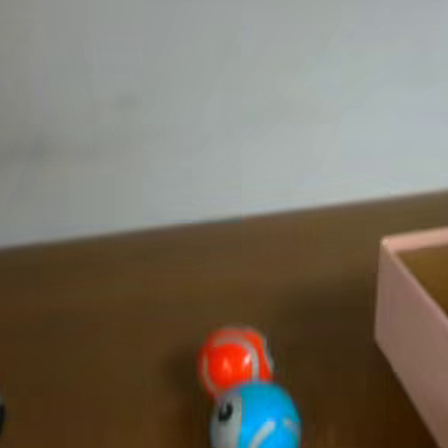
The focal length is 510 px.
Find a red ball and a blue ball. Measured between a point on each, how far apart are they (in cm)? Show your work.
Red ball: pixel (236, 360), depth: about 36.5 cm
Blue ball: pixel (253, 420), depth: about 31.2 cm
Offset in the image plane: about 2.4 cm
Depth offset = 36.5 - 31.2 = 5.3 cm
Total distance = sqrt(offset in the image plane^2 + depth offset^2) = sqrt(2.4^2 + 5.3^2) = 5.8 cm
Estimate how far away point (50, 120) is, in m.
0.586
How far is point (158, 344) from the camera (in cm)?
46.1
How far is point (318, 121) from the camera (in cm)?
63.3
